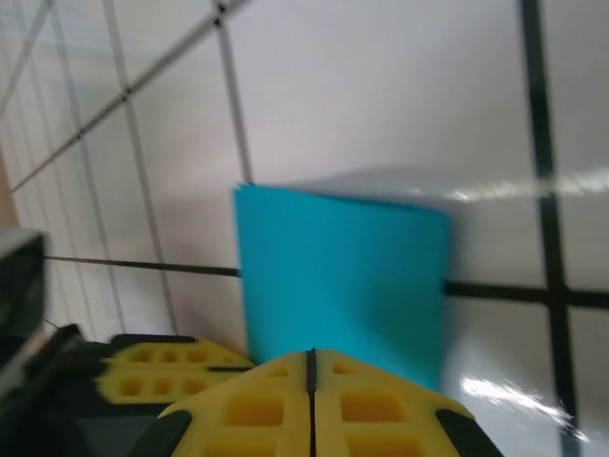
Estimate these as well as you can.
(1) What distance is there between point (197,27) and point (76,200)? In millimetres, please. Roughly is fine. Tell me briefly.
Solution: The segment joining point (197,27) and point (76,200) has a length of 241 mm.
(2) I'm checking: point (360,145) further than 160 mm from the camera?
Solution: No
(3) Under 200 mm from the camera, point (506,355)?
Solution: Yes
